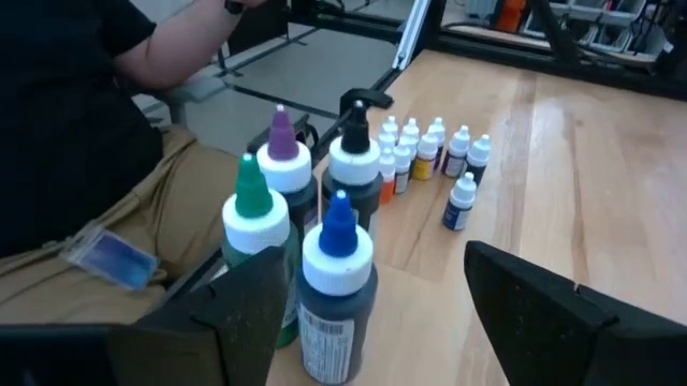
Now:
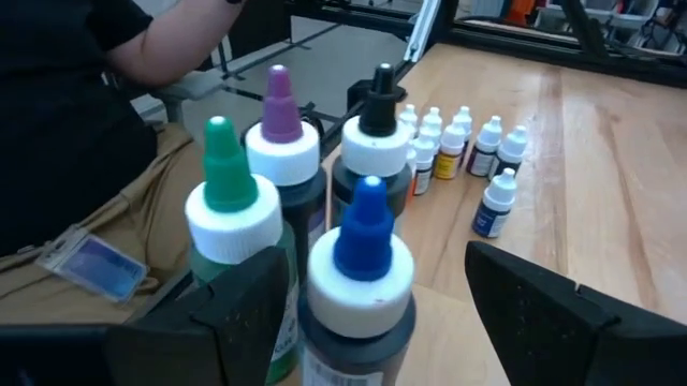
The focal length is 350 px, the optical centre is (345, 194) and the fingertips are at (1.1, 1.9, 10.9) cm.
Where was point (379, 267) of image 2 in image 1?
[349, 249]
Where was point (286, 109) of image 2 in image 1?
[286, 136]
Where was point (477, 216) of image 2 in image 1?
[445, 211]
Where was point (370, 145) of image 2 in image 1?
[349, 161]
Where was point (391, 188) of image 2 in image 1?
[366, 193]
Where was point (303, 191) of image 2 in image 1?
[300, 195]
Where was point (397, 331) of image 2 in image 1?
[365, 291]
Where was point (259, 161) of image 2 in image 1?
[268, 175]
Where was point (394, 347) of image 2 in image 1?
[363, 303]
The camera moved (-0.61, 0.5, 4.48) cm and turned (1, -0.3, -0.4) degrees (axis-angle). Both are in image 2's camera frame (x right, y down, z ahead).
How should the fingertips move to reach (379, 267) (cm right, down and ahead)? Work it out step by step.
Same point in image 1: (349, 249)
Lens distortion: small
With the camera's turn undone = (349, 249) rotated by (-1, 0.3, 0.4) degrees = (350, 255)
Shift in x = 350 − 379 = -29 px
Pixels from centre = 350 − 345 = 5 px
Depth = (focal length × move right − pixels from centre × move ahead) / shift = (350 × (-0.61) − 5 × 4.48) / (-29) = (-213.5 − 22.4) / (-29) = -235.9 / (-29) = 8.1 cm
Right of the camera = (x − centre x) × depth / focal length = (379 − 345) × 8.1 / 350 = 0.8 cm
Down from the camera = (y − centre y) × depth / focal length = (267 − 194) × 8.1 / 350 = 1.7 cm
From the fingertips = (right, down, depth) − fingertips = (0.8, 1.7, 8.1) − (1.1, 1.9, 10.9) = (-0.3, -0.2, -2.8) cm
Between the fingers? maybe
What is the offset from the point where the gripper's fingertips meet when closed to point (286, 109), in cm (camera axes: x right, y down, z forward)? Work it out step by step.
Same point in image 1: (286, 136)
Lens distortion: small
With the camera's turn undone = (286, 136) rotated by (-1, 0.3, 0.4) degrees = (288, 142)
Shift in y = 142 − 109 = 33 px
Pixels from centre = 142 − 194 = -52 px
Depth = (focal length × move down − pixels from centre × move ahead) / shift = (350 × 0.5 − (-52) × 4.48) / 33 = (175 − (-232.96)) / 33 = 407.96 / 33 = 12.4 cm
Right of the camera = (x − centre x) × depth / focal length = (286 − 345) × 12.4 / 350 = -2.1 cm
Down from the camera = (y − centre y) × depth / focal length = (109 − 194) × 12.4 / 350 = -3.0 cm
From the fingertips = (right, down, depth) − fingertips = (-2.1, -3.0, 12.4) − (1.1, 1.9, 10.9) = (-3.2, -4.9, 1.5) cm
Between the fingers? no
